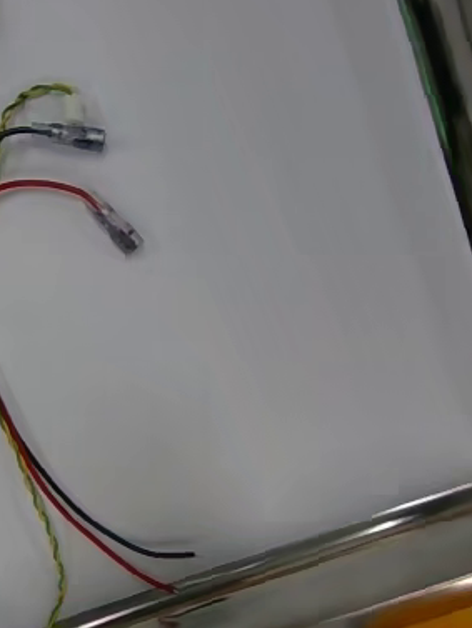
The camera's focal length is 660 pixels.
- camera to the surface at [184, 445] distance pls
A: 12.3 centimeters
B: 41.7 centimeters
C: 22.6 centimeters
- C
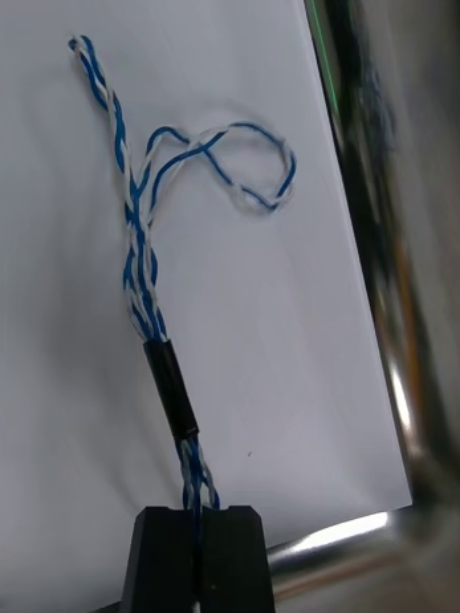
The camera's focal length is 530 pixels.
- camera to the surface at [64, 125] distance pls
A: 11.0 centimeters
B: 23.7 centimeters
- A
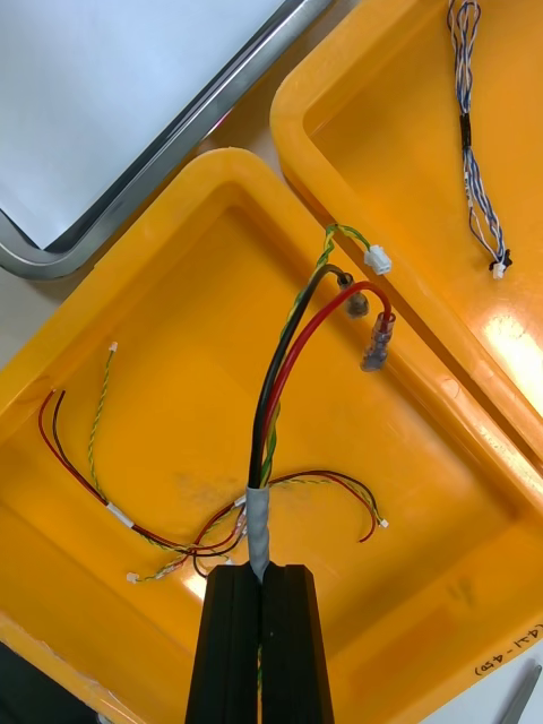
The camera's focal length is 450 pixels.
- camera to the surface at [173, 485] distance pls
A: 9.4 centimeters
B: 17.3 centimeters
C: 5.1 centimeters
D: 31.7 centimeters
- D
